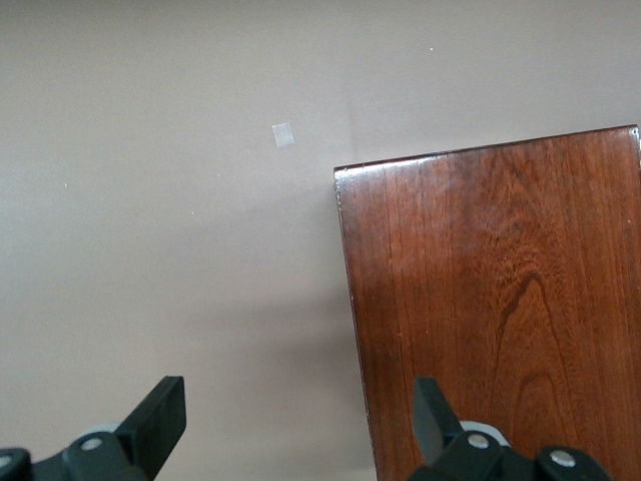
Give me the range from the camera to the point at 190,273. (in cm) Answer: I'd estimate 55.3 cm.
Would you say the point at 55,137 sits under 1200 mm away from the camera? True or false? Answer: true
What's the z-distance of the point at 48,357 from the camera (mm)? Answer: About 569 mm.
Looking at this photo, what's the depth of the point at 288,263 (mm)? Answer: Estimated at 548 mm.
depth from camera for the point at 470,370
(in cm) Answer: 34.3 cm, roughly.
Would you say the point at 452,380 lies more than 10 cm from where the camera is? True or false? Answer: true
